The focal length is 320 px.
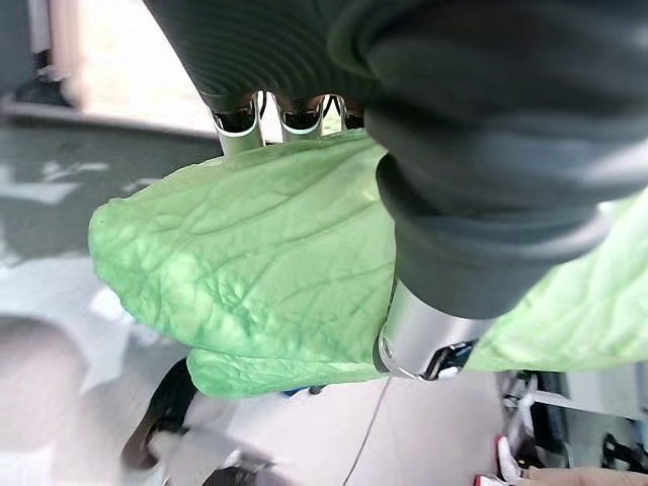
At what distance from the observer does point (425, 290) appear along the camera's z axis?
8.3cm

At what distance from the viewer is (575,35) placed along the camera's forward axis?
0.043 m

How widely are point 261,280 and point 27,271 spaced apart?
0.631m

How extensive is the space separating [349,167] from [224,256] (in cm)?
5.4

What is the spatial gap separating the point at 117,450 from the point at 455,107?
2.561 feet

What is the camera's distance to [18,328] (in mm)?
513

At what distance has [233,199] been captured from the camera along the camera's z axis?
11.5 cm

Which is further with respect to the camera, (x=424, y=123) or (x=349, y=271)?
(x=349, y=271)

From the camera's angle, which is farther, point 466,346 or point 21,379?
point 21,379

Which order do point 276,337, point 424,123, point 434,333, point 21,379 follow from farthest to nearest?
point 21,379
point 276,337
point 434,333
point 424,123

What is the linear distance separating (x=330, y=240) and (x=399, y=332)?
3.7cm

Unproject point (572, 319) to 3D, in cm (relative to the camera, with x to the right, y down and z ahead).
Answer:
(7.2, 1.7, 9.5)

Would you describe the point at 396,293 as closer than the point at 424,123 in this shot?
No

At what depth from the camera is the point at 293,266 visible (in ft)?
0.360

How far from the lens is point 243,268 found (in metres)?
0.113

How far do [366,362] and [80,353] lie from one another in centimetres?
65.6

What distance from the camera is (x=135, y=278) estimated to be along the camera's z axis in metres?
0.123

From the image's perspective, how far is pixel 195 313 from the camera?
11.8cm

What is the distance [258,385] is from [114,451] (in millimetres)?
656

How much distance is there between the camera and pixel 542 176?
5.3cm

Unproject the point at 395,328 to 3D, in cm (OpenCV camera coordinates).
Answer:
(2.0, 2.1, 9.9)

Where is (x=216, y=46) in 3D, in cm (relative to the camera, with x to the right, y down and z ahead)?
(-2.5, -4.7, 7.0)

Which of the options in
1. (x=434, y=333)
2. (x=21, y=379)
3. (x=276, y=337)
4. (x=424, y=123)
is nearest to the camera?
(x=424, y=123)
